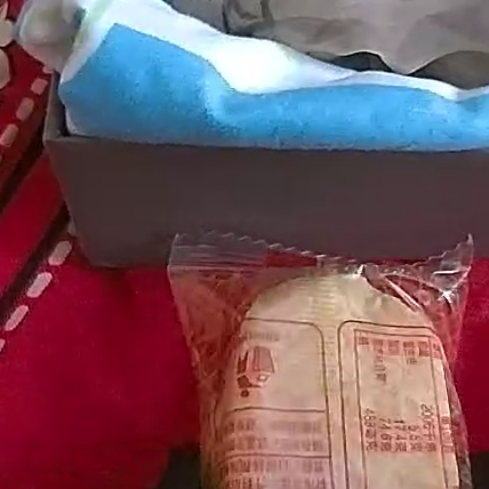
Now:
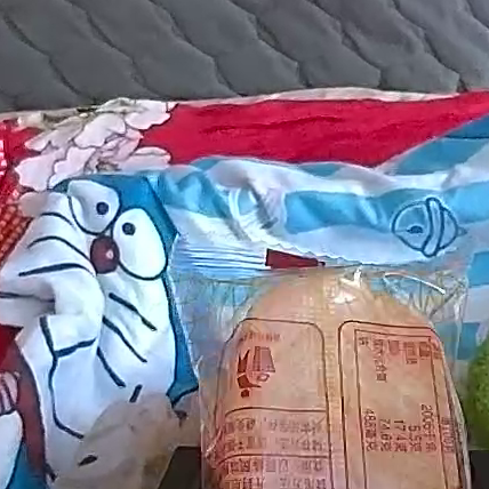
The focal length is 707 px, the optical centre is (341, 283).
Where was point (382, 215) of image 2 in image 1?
out of view
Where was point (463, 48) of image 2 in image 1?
out of view
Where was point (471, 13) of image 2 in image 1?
out of view
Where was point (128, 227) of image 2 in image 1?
out of view
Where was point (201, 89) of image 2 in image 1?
out of view
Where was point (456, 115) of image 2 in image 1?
out of view
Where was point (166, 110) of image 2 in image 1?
out of view
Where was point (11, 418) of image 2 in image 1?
out of view
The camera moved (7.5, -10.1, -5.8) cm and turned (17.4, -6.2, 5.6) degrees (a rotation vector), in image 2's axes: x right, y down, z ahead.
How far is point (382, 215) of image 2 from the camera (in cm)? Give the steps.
Match in image 1: out of view, so can't triangulate
Estimated depth ≈ 34.1 cm
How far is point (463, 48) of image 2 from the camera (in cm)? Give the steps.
Match in image 1: out of view, so can't triangulate
Estimated depth ≈ 54.8 cm
